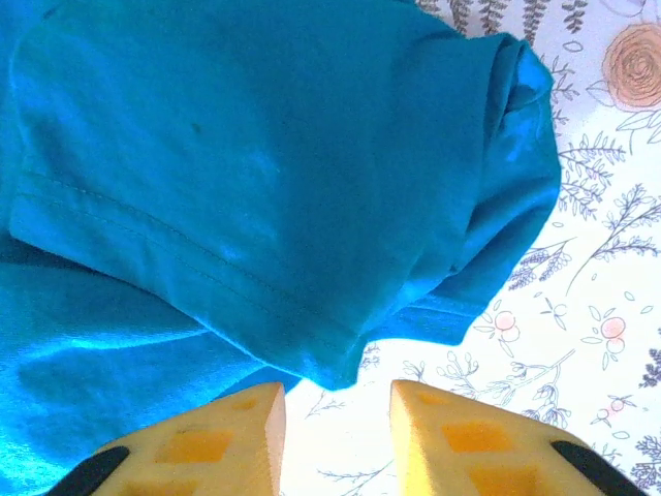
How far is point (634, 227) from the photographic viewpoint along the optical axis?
20.0 centimetres

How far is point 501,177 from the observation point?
170 mm

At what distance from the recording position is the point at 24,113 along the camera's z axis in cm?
11.9

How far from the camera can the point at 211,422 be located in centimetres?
7.3

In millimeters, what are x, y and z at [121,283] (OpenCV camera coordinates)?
(-63, 11, 119)

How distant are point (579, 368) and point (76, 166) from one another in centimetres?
24.1

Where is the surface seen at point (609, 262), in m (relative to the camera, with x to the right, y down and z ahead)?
(0.140, 0.008, 0.202)

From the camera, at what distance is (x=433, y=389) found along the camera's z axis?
85 millimetres

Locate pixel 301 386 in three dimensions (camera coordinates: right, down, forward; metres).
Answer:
(-0.017, 0.071, 0.206)

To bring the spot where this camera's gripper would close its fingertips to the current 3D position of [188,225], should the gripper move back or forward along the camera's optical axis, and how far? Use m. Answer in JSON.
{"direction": "forward", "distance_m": 0.027}

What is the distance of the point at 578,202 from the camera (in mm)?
198

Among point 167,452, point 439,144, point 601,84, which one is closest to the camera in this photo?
point 167,452

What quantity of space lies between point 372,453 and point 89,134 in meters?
0.193

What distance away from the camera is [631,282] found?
20.4cm

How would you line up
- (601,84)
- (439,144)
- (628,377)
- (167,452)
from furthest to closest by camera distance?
1. (628,377)
2. (601,84)
3. (439,144)
4. (167,452)

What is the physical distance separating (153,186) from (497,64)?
0.138 m

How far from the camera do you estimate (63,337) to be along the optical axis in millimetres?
107

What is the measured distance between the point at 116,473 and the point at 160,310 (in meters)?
0.065

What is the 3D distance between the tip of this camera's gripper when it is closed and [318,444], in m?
0.135

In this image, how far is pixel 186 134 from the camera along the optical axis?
4.73 inches

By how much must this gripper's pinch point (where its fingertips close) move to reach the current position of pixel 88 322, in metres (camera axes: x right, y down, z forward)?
(-0.069, -0.015, 0.017)

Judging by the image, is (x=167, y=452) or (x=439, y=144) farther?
(x=439, y=144)

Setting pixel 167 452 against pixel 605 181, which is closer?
pixel 167 452

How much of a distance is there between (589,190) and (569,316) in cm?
6.4

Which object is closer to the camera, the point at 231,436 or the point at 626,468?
the point at 231,436

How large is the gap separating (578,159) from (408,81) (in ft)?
0.336

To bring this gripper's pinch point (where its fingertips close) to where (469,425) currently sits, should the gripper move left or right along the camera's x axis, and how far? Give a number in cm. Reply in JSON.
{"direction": "right", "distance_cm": 2.3}
